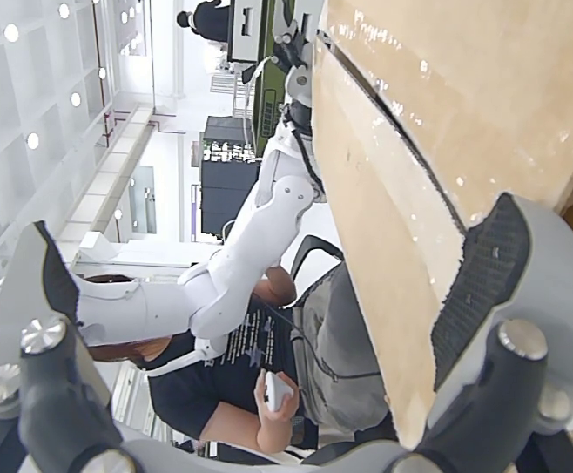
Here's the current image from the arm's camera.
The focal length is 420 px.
From the lens, the point at (230, 394) is about 0.95 meters away.
The range from the camera to the point at (81, 17) is 6.20 meters.
Of the point at (295, 374) and the point at (168, 171), the shallower in depth is the point at (295, 374).
Measured from the camera, the point at (171, 165) is 6.49 meters away.
Between the point at (171, 165) and the point at (22, 31), the distance is 2.68 meters.
The straight-line distance between the point at (81, 17) and the point at (194, 388) is 7.22 meters.
The distance between the lens and the point at (22, 31) is 5.08 meters.
The estimated depth of the point at (194, 388) from the camera is 0.94 meters.
